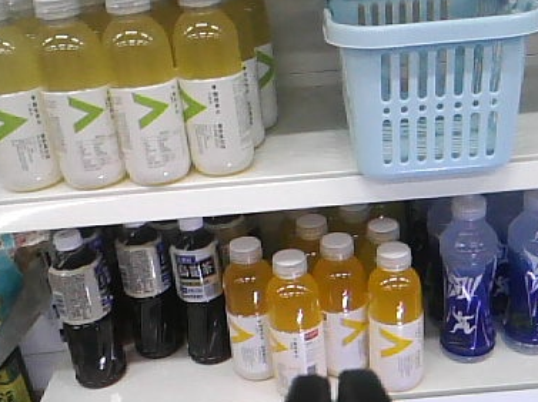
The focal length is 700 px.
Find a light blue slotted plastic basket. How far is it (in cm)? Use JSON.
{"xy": [430, 44], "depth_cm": 60.0}
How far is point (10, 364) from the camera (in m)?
1.162
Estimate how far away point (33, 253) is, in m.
1.063
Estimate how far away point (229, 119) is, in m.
0.692
